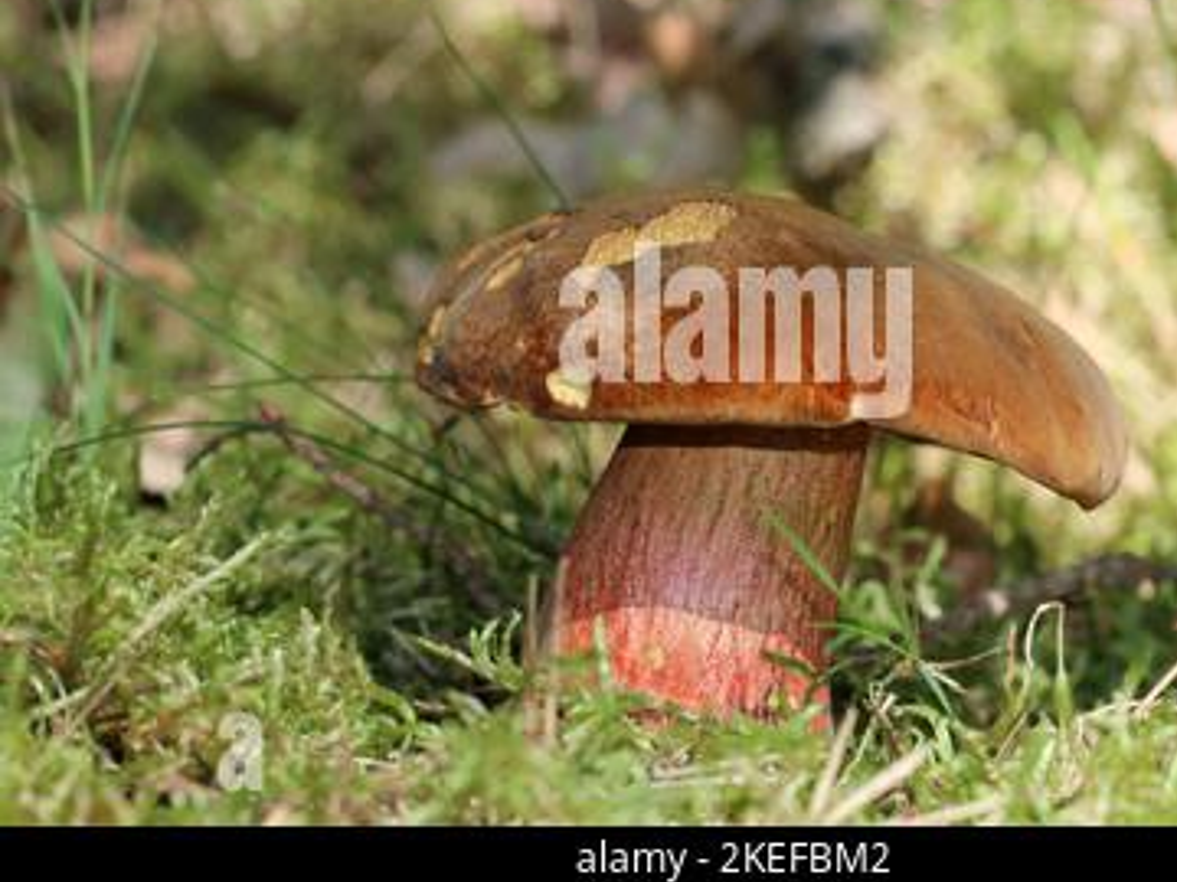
1. Judging by the image, how wide do you think the mushroom at (747, 436) is?
(a) 12.0 centimetres (b) 25.9 centimetres
a
2. The brown mushroom cap, length end to end?
(a) 1.1 centimetres (b) 5.2 centimetres (c) 11.4 centimetres (d) 2.4 centimetres
c
3. The mushroom stem at (714, 563) less wide than 9 centimetres?
(a) No (b) Yes
b
4. Tell me the distance from the viewpoint to the brown mushroom cap.
(a) 42.5 centimetres (b) 69.4 centimetres
a
5. Give the 3D distance separating the mushroom at (747, 436) and the mushroom stem at (714, 563). (Unit: cm)
2.4 centimetres
